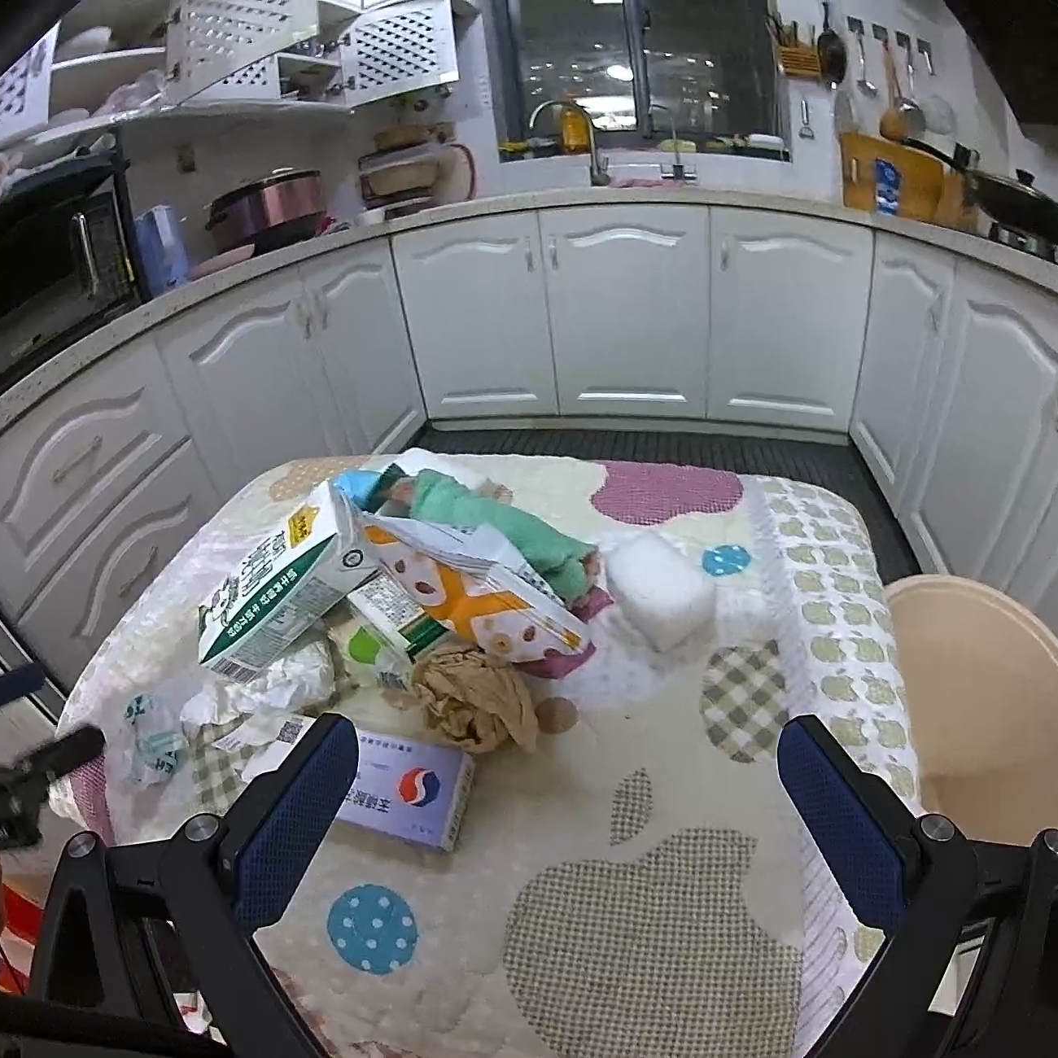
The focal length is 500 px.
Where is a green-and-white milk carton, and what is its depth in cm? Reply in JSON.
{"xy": [276, 598], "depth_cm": 22.2}
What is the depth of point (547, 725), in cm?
23.3
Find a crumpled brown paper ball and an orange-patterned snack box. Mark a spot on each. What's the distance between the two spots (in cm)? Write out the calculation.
Crumpled brown paper ball: at (474, 699), depth ≈ 19.2 cm
Orange-patterned snack box: at (474, 598), depth ≈ 17.2 cm
Offset in the image plane ≈ 4.1 cm
Depth offset = 19.2 - 17.2 = 2.0 cm
Total distance = √(offset in the image plane² + depth offset²) = √(4.1² + 2.0²) = 4.6 cm
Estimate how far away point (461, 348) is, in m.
1.420
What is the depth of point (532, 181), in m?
1.411
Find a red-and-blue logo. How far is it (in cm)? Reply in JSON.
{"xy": [410, 794], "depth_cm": 19.1}
